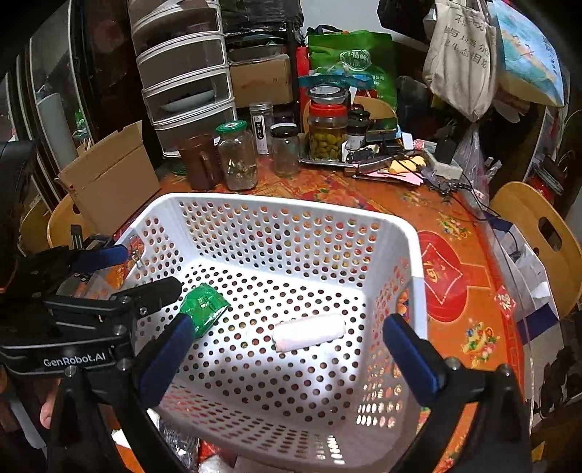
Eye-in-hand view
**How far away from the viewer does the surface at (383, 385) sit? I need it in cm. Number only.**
14

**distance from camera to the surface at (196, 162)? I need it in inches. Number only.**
17

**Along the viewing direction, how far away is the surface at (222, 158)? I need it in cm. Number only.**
41

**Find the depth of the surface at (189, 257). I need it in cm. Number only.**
32

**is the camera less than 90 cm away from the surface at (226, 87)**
yes

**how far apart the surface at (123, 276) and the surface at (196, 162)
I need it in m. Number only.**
0.28

